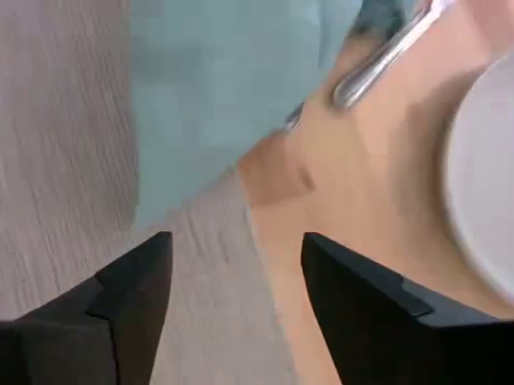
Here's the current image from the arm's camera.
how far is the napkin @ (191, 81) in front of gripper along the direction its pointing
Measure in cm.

About 15.5 cm.

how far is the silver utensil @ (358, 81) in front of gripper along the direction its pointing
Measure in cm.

About 16.5 cm.

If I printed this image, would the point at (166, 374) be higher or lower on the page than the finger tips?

Lower.

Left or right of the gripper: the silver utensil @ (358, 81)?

Right.

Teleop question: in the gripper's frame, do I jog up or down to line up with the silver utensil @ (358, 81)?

Up.

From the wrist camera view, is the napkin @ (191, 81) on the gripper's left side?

Yep.

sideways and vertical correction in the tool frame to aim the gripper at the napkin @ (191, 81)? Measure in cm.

2.9 cm to the left / 4.4 cm up.

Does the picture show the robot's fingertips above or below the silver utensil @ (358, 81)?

Below.

